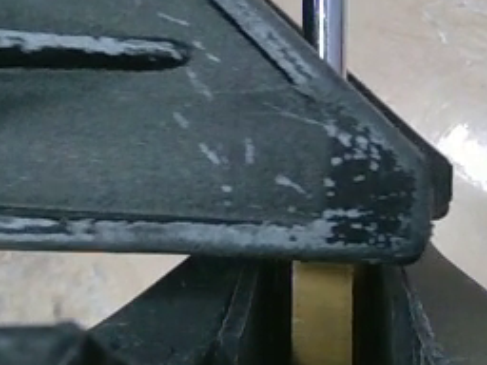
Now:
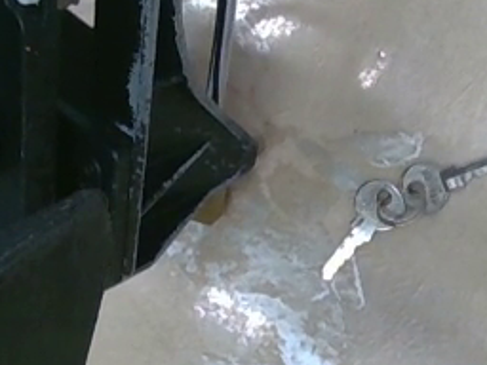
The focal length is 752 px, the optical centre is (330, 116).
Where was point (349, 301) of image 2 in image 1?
out of view
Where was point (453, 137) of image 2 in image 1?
out of view
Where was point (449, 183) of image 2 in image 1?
out of view
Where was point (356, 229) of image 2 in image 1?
out of view
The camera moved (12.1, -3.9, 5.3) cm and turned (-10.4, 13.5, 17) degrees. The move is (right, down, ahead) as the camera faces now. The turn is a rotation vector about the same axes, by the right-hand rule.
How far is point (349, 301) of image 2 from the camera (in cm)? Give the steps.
Same point in image 1: out of view, so can't triangulate
Depth by eye ≈ 28.5 cm
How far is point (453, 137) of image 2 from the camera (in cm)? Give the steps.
Same point in image 1: out of view, so can't triangulate
Depth by eye ≈ 28.2 cm
